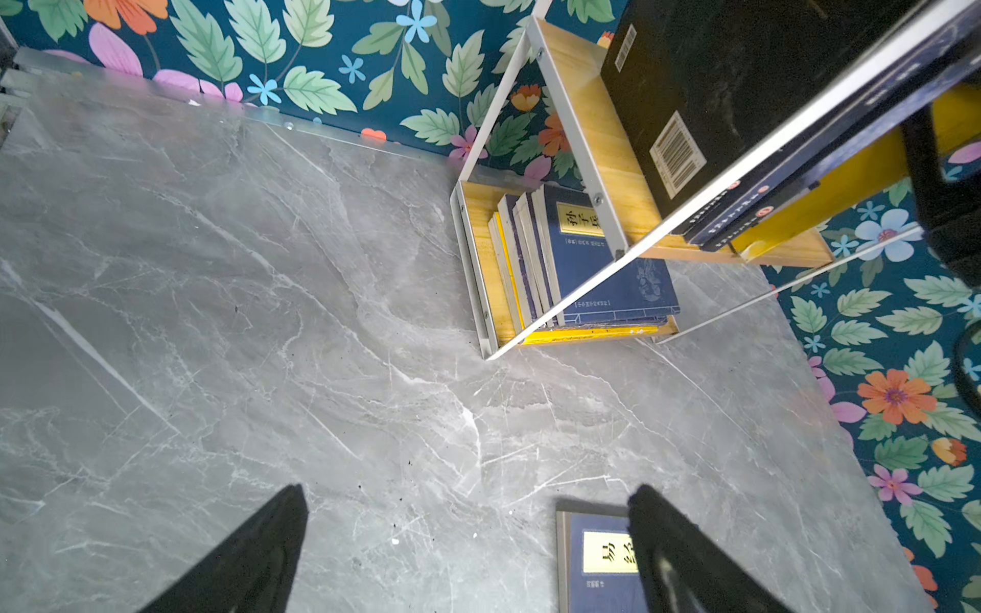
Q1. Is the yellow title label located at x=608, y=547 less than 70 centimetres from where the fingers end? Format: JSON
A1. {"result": true}

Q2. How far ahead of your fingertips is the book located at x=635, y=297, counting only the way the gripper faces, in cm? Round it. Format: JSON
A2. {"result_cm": 28}

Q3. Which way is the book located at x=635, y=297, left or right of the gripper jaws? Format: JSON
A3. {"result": "right"}

